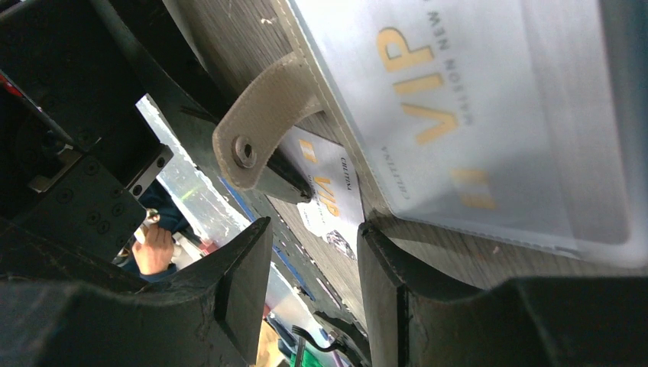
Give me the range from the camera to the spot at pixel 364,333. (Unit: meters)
Estimated at 0.279 m.
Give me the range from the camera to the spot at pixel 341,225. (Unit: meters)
Estimated at 0.168 m.
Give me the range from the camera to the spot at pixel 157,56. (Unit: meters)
Estimated at 0.131 m.
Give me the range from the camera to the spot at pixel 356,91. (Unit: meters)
Estimated at 0.081 m.
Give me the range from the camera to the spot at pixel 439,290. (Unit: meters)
Estimated at 0.071 m.
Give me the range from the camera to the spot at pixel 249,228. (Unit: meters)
Estimated at 0.132 m.
